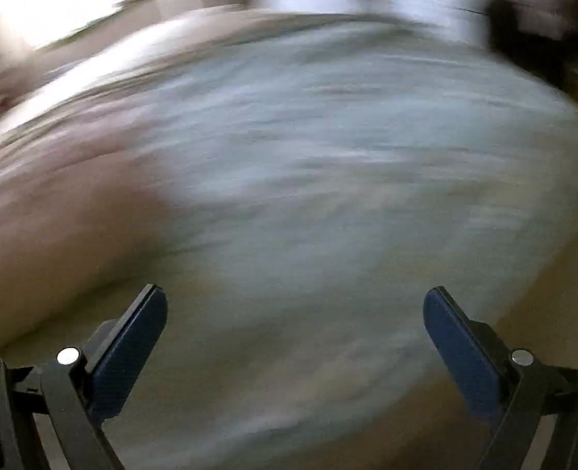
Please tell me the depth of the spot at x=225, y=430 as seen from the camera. 167 millimeters
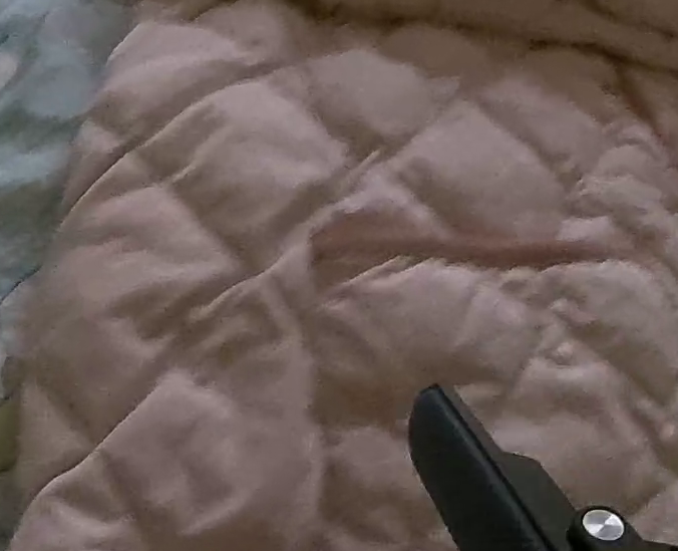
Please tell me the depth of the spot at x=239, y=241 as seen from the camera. 191 millimeters
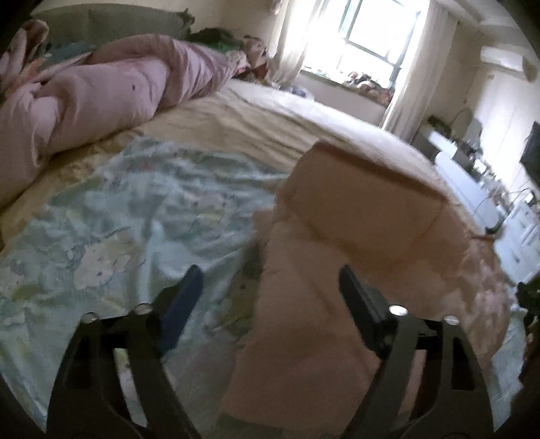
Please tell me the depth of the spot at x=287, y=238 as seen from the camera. 177 millimeters
